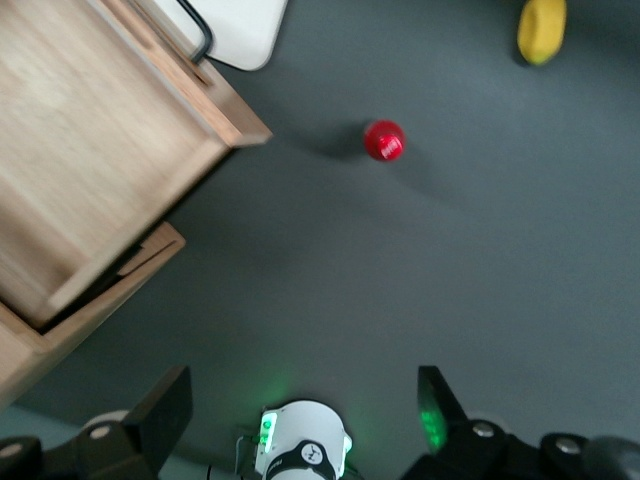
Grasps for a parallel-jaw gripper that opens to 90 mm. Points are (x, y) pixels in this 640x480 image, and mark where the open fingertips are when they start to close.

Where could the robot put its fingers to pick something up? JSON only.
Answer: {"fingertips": [[352, 139], [418, 144]]}

